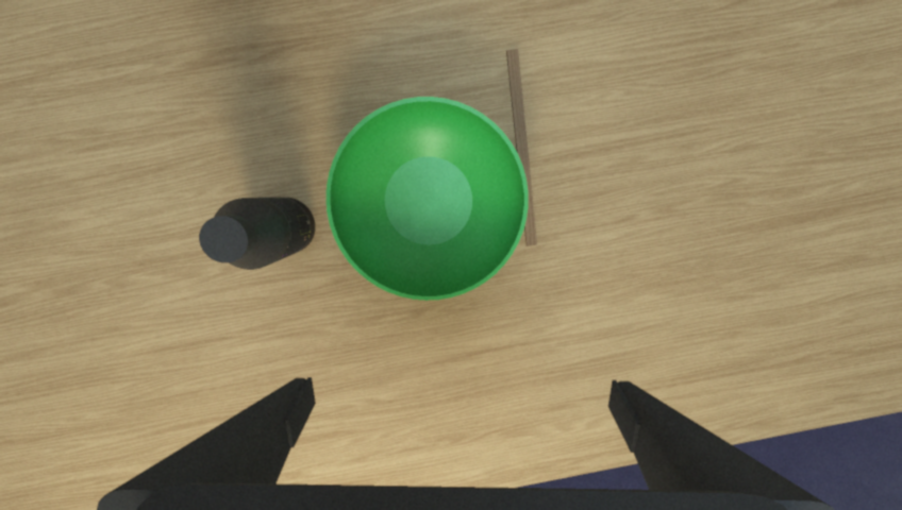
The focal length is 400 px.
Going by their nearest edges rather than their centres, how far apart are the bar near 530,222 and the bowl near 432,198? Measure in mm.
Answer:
About 21mm
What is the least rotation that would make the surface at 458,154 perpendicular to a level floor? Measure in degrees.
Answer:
About 62 deg
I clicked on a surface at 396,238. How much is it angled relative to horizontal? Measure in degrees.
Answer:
About 26 deg
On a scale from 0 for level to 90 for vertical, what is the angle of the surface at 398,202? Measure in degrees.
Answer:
About 0 deg
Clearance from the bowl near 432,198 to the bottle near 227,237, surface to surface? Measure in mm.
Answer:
About 25mm
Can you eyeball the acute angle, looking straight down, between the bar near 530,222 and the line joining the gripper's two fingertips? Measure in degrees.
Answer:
About 83 deg
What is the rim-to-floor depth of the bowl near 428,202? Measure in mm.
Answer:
About 45mm
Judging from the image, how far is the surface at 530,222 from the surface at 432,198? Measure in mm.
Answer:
About 92mm
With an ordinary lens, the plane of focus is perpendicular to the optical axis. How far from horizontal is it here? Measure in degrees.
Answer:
About 9 deg
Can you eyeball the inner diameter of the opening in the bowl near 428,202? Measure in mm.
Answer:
About 154mm
